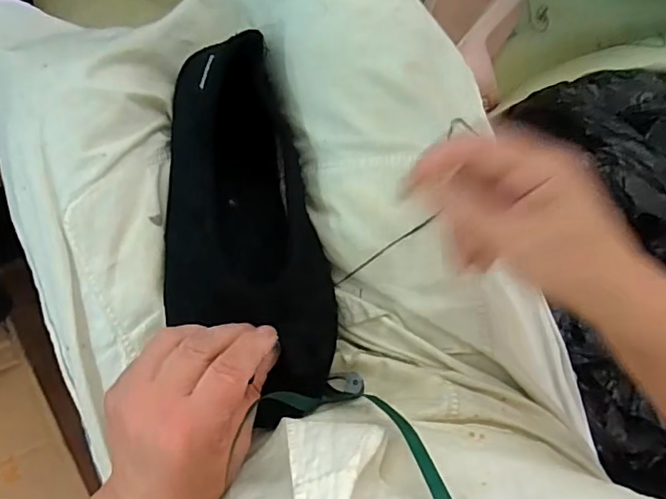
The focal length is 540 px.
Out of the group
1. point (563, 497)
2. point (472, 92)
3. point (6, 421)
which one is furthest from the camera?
point (6, 421)

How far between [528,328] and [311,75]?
233 millimetres

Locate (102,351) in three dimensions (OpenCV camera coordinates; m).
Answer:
(-0.154, 0.068, 0.357)

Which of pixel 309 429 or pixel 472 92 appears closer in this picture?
pixel 309 429

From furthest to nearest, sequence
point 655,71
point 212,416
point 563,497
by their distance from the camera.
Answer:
point 655,71 → point 212,416 → point 563,497

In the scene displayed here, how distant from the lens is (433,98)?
36.8cm

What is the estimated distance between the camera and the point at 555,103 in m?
0.628

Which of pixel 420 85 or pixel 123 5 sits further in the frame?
pixel 123 5

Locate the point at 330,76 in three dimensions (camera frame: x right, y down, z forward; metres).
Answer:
(-0.002, -0.113, 0.351)

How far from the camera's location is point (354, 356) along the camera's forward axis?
37.0cm

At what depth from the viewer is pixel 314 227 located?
1.255ft

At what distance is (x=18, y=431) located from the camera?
20.35 inches

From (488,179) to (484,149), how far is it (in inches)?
0.60

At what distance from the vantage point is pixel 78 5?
736mm

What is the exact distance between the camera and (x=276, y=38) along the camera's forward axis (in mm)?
366

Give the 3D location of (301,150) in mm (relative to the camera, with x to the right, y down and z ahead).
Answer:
(-22, -70, 378)

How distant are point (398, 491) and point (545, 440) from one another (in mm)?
132

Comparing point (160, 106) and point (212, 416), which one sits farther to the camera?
point (160, 106)

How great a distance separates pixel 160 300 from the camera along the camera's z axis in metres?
0.347

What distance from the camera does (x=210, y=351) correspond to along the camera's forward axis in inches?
11.17

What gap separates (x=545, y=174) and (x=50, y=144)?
0.287m

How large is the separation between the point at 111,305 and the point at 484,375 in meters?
0.252

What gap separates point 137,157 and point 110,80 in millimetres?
51
